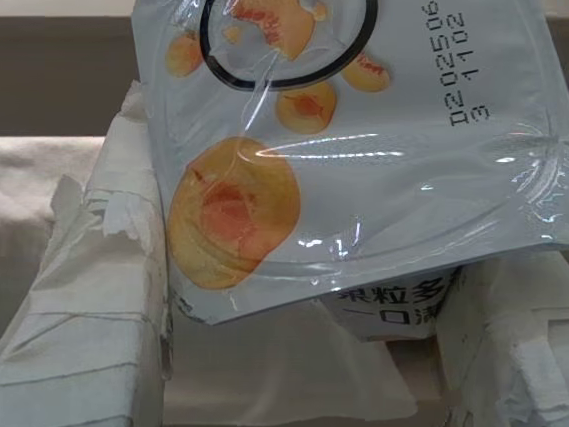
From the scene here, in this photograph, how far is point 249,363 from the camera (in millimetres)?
752

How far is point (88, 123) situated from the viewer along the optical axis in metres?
0.45

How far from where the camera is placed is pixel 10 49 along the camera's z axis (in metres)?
0.41

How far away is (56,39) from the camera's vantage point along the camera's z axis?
40.2 centimetres

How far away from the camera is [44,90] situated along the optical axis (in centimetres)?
43.0

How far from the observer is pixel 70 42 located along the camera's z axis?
40.6 centimetres

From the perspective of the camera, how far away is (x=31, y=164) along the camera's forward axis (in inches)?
28.75

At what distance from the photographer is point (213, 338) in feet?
2.45
